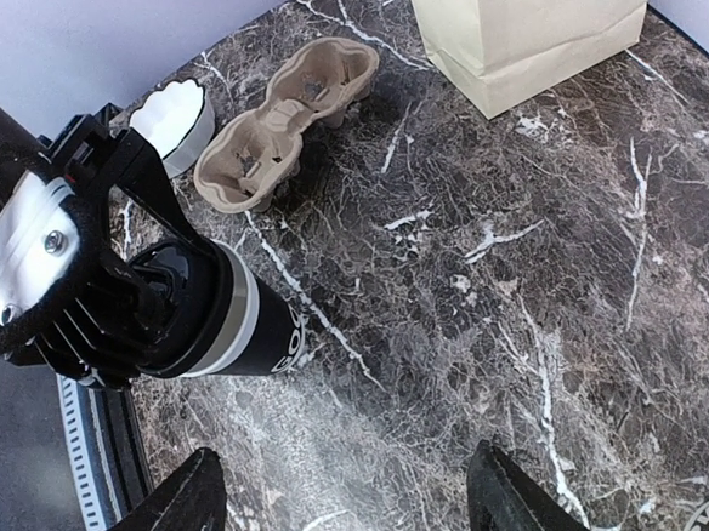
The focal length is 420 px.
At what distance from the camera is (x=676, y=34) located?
31.5 cm

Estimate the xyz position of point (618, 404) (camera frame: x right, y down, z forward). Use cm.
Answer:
(18.6, 9.8, 24.1)

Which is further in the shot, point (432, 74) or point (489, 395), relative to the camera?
point (432, 74)

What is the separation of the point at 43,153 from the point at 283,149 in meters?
0.263

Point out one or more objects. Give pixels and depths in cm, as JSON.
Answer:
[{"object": "bag", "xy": [527, 30], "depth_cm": 26.4}]

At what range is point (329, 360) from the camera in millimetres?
319

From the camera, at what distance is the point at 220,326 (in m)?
0.202

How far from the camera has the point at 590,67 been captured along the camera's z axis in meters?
0.333

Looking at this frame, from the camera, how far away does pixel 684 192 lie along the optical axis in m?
0.270

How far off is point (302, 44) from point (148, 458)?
1.639 feet

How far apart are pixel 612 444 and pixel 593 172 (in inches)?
8.41

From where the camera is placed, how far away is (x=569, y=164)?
0.311m

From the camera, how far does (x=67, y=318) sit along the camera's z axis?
0.289 ft

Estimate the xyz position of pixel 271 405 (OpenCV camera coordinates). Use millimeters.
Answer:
(-67, 114, 320)

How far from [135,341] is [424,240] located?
26.0 centimetres

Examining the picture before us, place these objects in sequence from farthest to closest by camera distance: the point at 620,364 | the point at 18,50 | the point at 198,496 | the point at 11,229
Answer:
the point at 18,50, the point at 620,364, the point at 11,229, the point at 198,496

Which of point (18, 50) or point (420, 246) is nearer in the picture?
point (420, 246)

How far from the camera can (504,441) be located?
10.20 inches
